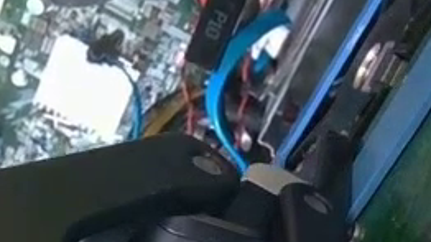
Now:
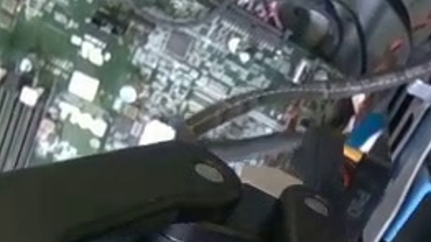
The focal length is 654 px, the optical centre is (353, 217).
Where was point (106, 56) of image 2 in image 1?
out of view
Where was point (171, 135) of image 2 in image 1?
[83, 50]
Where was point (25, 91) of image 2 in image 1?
out of view
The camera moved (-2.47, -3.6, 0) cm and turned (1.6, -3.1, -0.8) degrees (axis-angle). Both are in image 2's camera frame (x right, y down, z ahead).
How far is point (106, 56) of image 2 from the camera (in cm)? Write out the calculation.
Same point in image 1: out of view, so can't triangulate
Depth ≈ 33.8 cm
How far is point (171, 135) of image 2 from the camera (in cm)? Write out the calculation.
Same point in image 1: (83, 50)
Lens distortion: small
Corrected for the turn = (83, 50) rotated by (-1.6, 3.1, 0.8) degrees = (127, 69)
Parallax in y = 69 − 135 = -66 px
Pixels from centre = 69 − 217 = -148 px
Depth = (focal length × move down − pixels from centre × move ahead) ÷ parallax = (654 × (-3.6) − (-148) × 0) ÷ (-66) = (-2354.4 − 0) ÷ (-66) = -2354.4 ÷ (-66) = 35.7 cm
